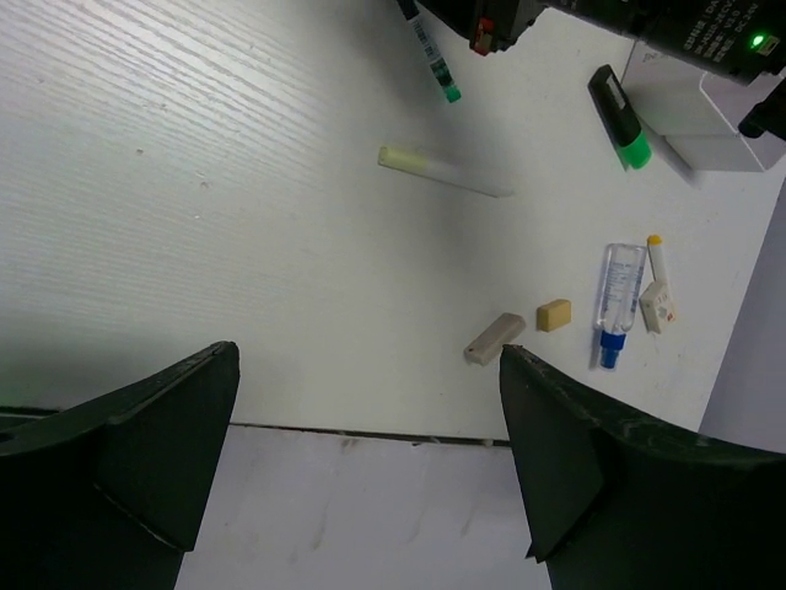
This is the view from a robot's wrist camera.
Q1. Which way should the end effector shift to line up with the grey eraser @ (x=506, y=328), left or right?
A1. Right

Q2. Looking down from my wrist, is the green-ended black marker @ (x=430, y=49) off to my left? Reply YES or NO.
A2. NO

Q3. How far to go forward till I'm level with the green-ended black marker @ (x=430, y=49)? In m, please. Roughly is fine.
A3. Approximately 0.24m

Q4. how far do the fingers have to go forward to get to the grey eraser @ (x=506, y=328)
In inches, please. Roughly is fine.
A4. Approximately 6in

